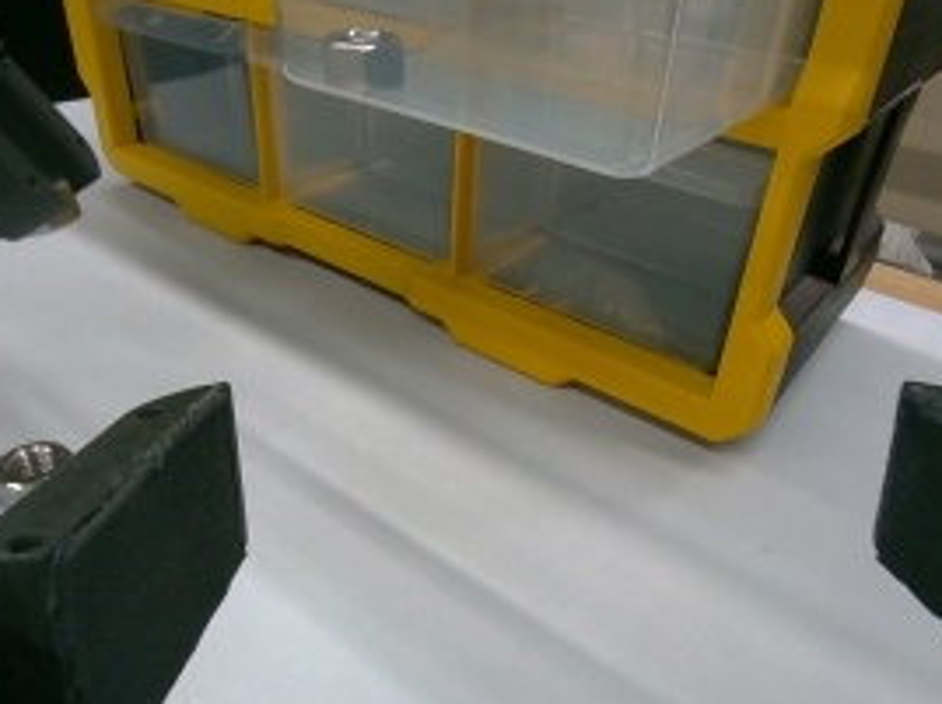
Operator: If this photo were rotated 90 degrees clockwise, would the round metal nut at <19, 464> end up below or above the small nut at <358, 50>?
Robot: Above
Operator: To put the round metal nut at <19, 464> at the image centre by turning the camera, should the camera turn left or right?
Robot: Left
Operator: A scanner reads this picture one horizontal line at a time, beginning with the top line. Which of the small nut at <358, 50> or the round metal nut at <19, 464> does it reach first?
Robot: The small nut
